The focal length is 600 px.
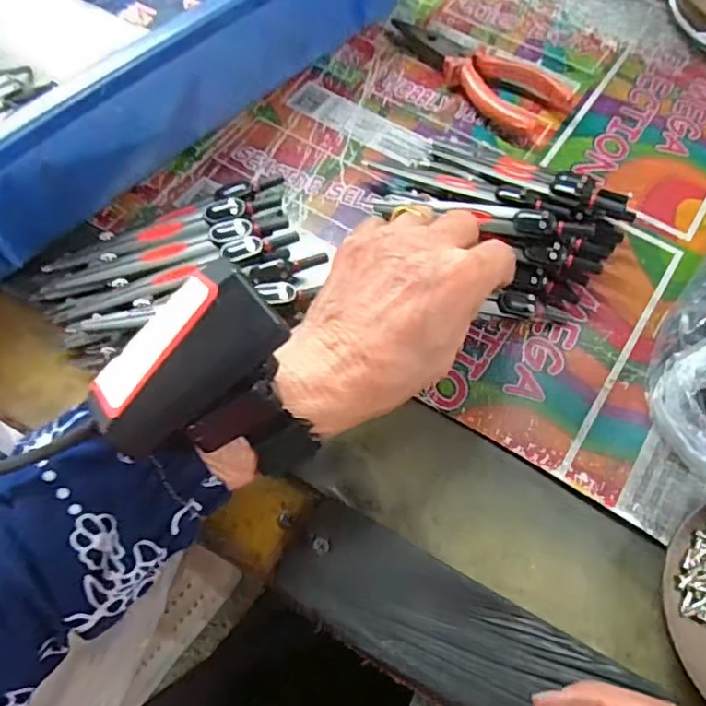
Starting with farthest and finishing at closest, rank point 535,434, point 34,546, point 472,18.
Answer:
1. point 472,18
2. point 535,434
3. point 34,546

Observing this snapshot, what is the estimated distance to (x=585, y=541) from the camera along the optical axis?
0.880ft

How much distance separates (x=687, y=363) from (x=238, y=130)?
1.025 feet

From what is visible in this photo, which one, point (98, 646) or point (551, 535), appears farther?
point (98, 646)

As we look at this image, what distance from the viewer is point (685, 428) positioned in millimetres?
270

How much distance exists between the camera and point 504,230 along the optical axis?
1.115 ft

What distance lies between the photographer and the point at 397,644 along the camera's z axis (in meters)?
0.240

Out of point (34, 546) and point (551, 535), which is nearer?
point (34, 546)

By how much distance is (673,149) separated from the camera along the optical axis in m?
0.415

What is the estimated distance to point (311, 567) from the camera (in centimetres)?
25.7

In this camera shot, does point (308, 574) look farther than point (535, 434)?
No

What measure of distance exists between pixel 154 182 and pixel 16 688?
0.956 ft

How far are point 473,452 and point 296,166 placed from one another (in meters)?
0.223

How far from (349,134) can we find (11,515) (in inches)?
12.44

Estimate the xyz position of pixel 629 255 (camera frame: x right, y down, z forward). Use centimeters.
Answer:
(16.9, -5.8, 36.2)

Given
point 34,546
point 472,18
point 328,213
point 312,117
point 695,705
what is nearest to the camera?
point 34,546

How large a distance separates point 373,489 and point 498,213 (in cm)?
17.2

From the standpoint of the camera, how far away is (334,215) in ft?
1.261

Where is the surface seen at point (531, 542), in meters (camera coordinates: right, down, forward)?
(0.085, 0.091, 0.270)

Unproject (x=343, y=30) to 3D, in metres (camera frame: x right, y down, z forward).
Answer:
(-0.005, -0.228, 0.460)

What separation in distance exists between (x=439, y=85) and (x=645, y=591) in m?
0.362

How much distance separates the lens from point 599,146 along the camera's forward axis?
0.417 m

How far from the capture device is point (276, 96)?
1.433ft
